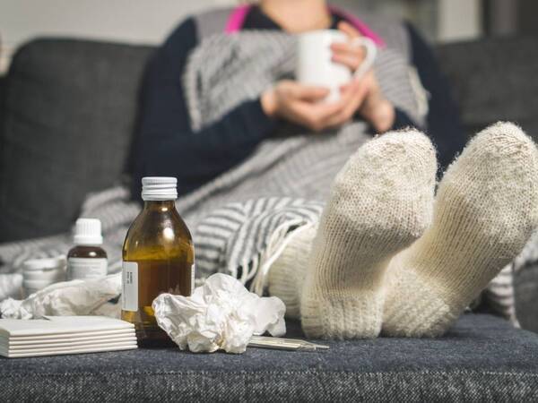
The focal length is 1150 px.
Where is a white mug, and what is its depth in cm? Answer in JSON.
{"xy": [324, 63], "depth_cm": 172.3}
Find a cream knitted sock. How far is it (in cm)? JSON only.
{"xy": [367, 234], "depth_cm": 109.4}
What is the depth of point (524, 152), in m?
1.113
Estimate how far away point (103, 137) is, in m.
1.976
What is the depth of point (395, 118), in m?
1.786
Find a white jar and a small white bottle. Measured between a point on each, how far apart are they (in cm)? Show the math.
White jar: pixel (42, 273), depth ≈ 126.9 cm
Small white bottle: pixel (87, 252), depth ≈ 124.2 cm
Gap across the image ≈ 5.9 cm
Depth gap = 126.9 - 124.2 = 2.7 cm
Distance = √(gap across the image² + depth gap²) = √(5.9² + 2.7²) = 6.5 cm
